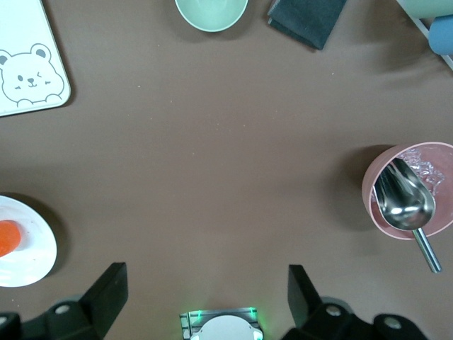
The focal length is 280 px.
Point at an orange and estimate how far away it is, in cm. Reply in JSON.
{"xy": [10, 235], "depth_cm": 56.6}
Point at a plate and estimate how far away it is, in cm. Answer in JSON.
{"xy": [29, 263], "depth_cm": 61.8}
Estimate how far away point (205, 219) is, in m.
0.615
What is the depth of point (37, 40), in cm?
49.0
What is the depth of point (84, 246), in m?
0.625
